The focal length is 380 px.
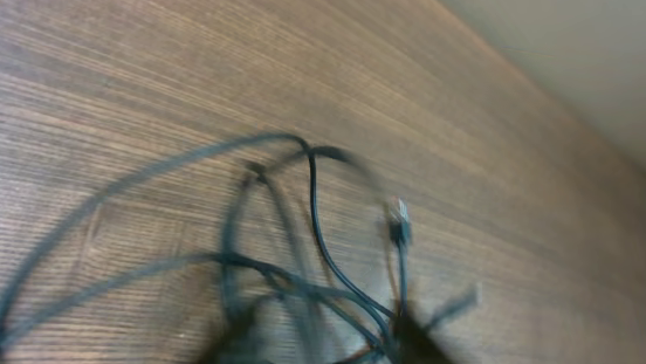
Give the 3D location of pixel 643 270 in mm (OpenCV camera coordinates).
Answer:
(481, 134, 550)

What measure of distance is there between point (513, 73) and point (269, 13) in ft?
1.076

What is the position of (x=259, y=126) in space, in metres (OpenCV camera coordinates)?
(-0.038, -0.033, 0.227)

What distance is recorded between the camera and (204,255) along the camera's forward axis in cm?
19.1

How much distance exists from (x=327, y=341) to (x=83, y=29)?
20.5 cm

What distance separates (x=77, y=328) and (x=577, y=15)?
50.4 centimetres

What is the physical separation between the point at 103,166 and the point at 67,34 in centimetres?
6.5

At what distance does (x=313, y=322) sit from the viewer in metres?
0.217

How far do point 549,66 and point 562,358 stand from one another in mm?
339

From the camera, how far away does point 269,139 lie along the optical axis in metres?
0.229

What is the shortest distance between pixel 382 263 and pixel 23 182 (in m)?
0.199

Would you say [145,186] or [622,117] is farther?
[622,117]

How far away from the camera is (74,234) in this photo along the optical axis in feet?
0.531

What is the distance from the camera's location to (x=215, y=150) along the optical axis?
0.681ft

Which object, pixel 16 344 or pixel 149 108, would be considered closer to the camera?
pixel 16 344

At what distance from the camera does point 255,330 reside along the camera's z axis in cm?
19.6

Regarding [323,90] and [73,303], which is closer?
[73,303]

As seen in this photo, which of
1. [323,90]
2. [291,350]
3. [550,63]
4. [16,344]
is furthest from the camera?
[550,63]

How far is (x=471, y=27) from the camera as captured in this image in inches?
16.18

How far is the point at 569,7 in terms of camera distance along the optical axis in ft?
1.275

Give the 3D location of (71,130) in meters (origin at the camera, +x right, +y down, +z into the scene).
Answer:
(-0.112, -0.023, 0.171)

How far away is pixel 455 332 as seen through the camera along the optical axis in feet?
0.929

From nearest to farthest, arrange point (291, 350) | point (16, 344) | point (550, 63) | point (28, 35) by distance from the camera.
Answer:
point (16, 344) → point (28, 35) → point (291, 350) → point (550, 63)
